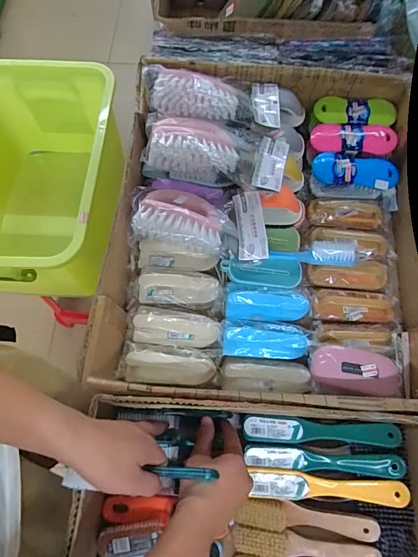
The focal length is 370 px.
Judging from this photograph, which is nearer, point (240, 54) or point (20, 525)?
point (20, 525)

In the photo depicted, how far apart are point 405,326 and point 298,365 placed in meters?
0.192

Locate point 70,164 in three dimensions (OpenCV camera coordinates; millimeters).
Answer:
(-415, -341, 1115)

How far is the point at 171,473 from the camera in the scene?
413mm

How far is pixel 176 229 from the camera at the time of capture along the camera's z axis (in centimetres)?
57.5

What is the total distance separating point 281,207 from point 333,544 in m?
0.486

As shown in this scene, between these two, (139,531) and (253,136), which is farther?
(253,136)

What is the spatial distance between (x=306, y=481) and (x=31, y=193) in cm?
107.8

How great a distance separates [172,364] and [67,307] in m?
0.853

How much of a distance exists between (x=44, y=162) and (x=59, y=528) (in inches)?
37.52

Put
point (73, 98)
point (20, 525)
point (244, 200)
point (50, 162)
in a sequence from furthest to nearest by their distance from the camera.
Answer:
point (50, 162)
point (73, 98)
point (244, 200)
point (20, 525)

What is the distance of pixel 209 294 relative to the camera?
0.601m

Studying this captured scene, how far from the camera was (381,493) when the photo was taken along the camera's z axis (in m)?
0.506

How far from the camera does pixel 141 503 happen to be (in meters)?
0.531

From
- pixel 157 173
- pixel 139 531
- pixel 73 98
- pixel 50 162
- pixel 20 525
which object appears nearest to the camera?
pixel 20 525

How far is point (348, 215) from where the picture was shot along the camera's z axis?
26.35 inches

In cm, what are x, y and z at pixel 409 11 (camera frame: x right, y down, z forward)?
(34.8, -46.4, 64.5)

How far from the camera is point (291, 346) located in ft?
1.878

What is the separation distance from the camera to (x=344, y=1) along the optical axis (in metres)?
0.654

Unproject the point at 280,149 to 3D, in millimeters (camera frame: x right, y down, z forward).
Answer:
(119, -217, 625)

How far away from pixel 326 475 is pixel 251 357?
0.192 metres

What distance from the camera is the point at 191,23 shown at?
0.695 metres

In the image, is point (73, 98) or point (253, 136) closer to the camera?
point (253, 136)
